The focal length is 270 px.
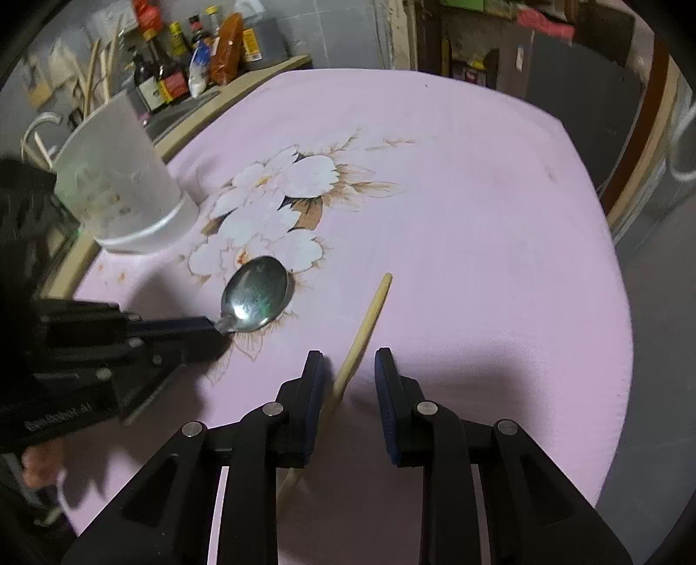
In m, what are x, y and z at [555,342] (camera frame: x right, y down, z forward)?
(0.108, 0.027, 0.105)

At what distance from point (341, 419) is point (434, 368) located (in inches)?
1.88

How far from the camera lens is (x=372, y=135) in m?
0.207

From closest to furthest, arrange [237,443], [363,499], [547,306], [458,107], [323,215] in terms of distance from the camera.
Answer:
1. [237,443]
2. [363,499]
3. [547,306]
4. [323,215]
5. [458,107]

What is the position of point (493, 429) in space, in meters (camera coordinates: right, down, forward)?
(0.045, 0.043, 0.064)

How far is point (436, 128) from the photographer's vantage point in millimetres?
204

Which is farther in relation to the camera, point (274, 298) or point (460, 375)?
point (274, 298)

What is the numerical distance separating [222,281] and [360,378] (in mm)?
101

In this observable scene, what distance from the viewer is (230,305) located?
13.7cm

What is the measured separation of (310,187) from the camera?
18.3cm

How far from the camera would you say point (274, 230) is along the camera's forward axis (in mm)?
167

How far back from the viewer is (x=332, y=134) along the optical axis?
21.5cm

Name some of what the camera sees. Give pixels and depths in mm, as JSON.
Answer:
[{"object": "chopstick", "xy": [363, 330], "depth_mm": 127}]

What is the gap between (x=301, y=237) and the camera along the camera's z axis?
0.163 m

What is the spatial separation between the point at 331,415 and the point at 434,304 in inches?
2.87

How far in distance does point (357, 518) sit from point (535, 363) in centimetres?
10.9

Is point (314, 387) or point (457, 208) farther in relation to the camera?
point (457, 208)

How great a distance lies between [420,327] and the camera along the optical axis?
124 millimetres
